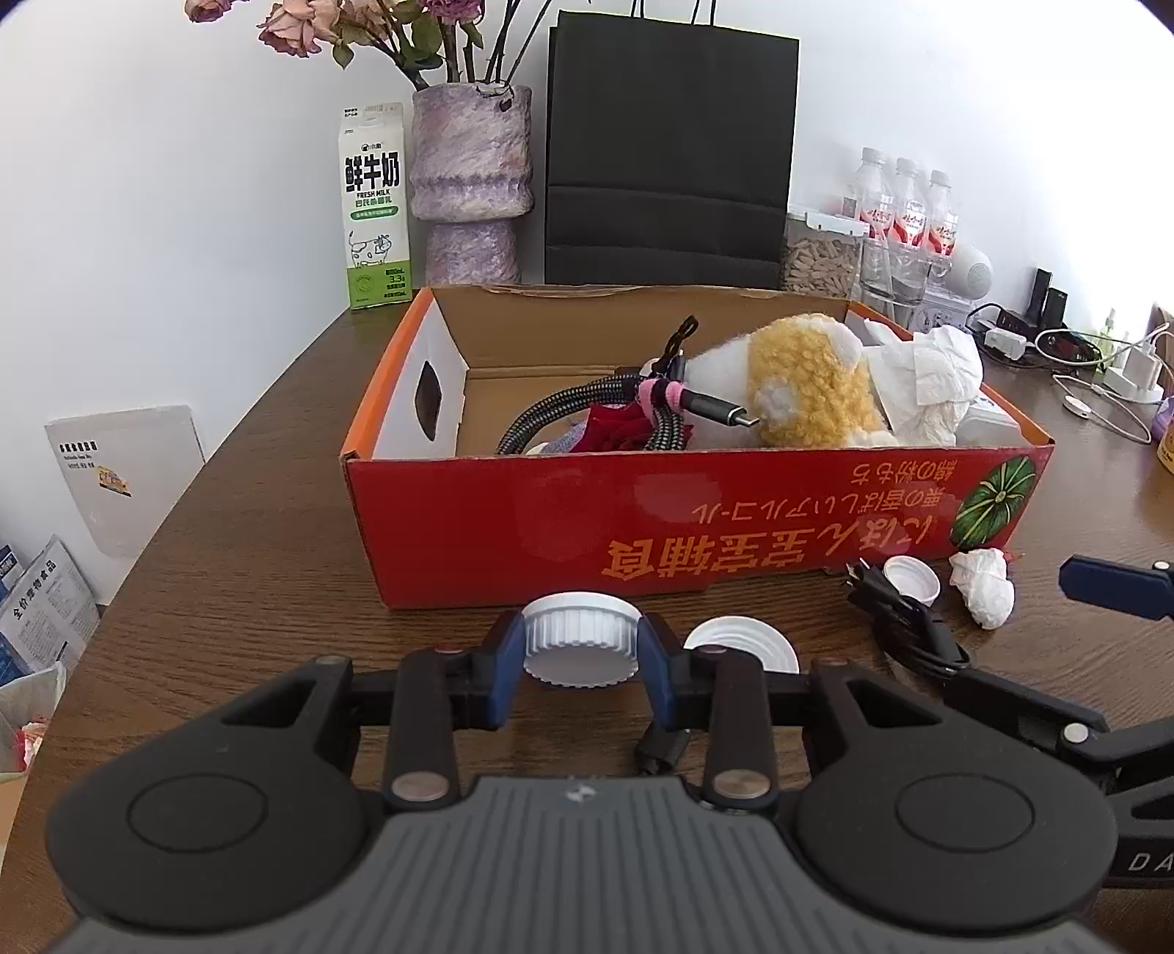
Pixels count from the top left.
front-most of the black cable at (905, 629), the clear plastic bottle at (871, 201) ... The black cable
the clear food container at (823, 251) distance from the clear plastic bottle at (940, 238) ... 9.1 in
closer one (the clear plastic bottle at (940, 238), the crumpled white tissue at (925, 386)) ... The crumpled white tissue
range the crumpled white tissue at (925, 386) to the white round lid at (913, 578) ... 3.5 in
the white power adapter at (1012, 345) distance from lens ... 22.1 in
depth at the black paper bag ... 18.7 in
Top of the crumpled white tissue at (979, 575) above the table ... 0.9 in
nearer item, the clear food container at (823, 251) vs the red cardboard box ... The red cardboard box
